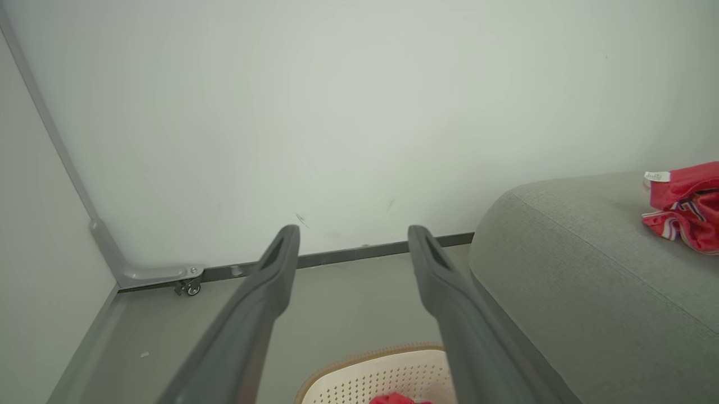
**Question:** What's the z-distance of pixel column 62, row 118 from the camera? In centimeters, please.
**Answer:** 56.7

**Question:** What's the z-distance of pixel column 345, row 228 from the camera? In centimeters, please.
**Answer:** 87.4

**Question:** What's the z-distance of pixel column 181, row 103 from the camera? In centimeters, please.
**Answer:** 61.1

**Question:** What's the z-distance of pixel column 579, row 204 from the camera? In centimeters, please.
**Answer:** 51.7

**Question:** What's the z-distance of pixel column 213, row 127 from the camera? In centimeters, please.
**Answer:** 65.0

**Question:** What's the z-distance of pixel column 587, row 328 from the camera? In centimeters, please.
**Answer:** 42.6

